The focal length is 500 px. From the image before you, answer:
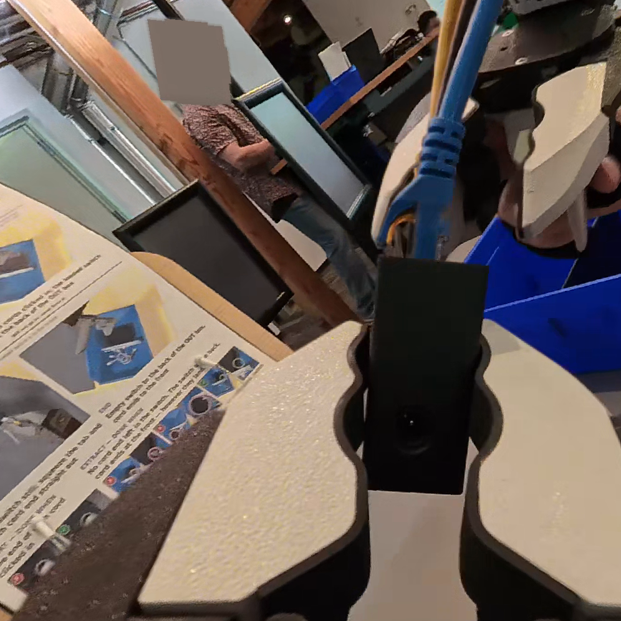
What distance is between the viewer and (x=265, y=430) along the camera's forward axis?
92 millimetres

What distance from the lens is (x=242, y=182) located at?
10.224ft

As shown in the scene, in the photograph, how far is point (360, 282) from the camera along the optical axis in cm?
318.2

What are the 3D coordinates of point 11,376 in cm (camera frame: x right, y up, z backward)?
(-24.0, -6.1, -48.8)

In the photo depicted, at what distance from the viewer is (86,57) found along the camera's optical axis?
308.6 cm

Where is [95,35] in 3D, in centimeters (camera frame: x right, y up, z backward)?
(-105.3, 141.4, -313.2)

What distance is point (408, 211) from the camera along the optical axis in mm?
117

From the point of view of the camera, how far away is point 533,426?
83 millimetres

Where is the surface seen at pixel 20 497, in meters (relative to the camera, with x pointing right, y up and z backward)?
(-0.218, -0.151, -0.443)

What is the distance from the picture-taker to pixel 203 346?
0.538 m

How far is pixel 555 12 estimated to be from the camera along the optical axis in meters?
0.239

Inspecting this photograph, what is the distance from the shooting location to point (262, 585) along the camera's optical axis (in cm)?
6.4
